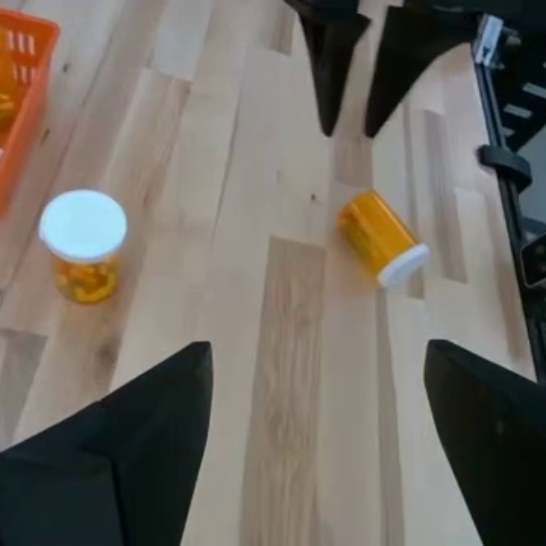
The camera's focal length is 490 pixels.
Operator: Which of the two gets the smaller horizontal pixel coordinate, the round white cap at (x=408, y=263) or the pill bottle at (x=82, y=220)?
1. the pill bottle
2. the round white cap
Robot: 1. the pill bottle
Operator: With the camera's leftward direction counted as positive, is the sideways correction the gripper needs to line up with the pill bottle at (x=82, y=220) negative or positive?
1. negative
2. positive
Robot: 2. positive
